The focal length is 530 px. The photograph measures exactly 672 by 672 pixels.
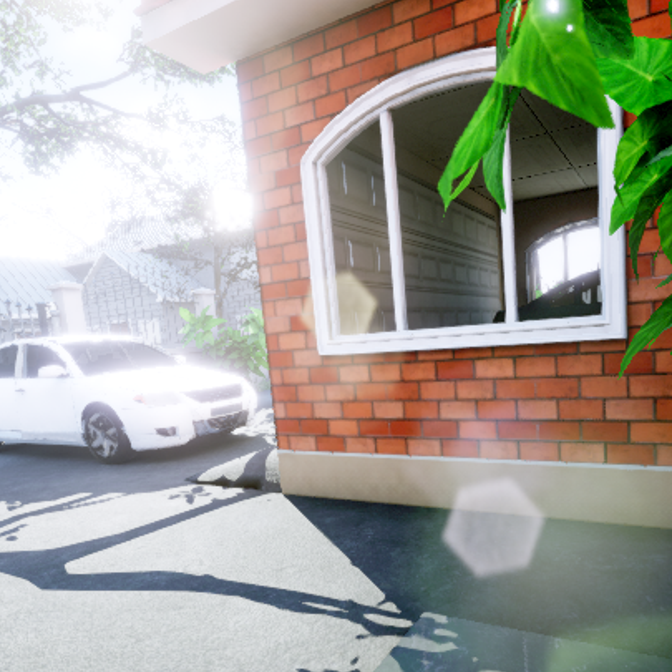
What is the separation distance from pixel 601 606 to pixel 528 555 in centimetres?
57

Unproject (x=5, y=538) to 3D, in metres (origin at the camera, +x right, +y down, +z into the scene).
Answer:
(-2.20, 1.39, 3.75)

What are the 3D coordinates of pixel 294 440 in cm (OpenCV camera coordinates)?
(-30, 81, 400)

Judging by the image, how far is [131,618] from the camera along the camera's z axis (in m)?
2.36

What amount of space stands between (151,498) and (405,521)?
7.41ft

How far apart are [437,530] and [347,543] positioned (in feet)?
1.74

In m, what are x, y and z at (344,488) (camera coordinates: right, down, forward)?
(0.07, 1.12, 3.76)

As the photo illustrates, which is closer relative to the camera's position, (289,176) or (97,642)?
(97,642)

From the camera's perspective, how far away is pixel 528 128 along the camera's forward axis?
220 inches

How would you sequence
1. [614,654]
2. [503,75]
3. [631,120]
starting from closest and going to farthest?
[503,75] < [614,654] < [631,120]

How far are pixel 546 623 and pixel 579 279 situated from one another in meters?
5.29

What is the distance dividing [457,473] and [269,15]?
304 centimetres

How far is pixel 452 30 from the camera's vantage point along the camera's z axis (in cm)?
320

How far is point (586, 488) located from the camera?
9.20 feet

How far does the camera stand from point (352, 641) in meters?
1.92

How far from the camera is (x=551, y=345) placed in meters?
2.91

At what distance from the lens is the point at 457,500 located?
3260mm

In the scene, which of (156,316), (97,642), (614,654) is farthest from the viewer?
(156,316)

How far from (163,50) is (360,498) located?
328 cm

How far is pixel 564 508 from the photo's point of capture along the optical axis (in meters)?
2.87

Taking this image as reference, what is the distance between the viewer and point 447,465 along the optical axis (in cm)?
329

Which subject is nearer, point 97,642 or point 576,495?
point 97,642

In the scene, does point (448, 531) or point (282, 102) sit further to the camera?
point (282, 102)
